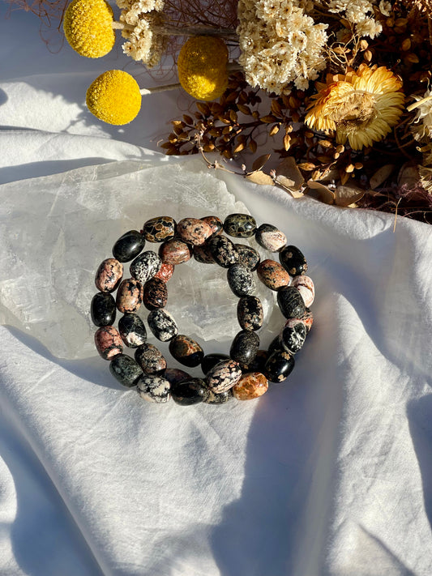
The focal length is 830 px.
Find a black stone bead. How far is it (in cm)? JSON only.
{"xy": [189, 391], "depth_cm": 34.4}
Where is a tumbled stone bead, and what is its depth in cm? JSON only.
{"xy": [224, 376], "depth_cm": 34.4}
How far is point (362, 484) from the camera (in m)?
0.33
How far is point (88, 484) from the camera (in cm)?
34.5
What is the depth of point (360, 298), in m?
0.37
